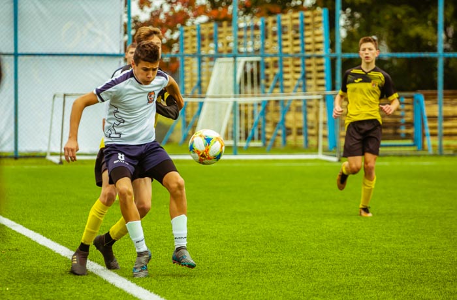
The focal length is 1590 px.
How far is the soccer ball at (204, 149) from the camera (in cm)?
1240.6
